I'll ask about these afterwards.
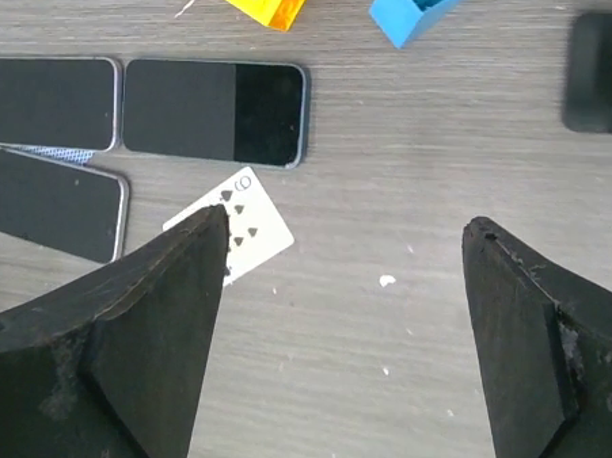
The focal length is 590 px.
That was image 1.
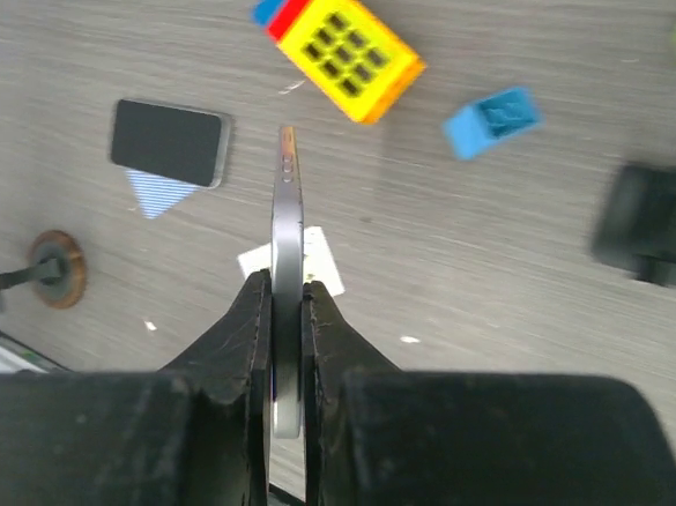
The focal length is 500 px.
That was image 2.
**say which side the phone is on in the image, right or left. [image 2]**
left

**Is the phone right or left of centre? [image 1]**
left

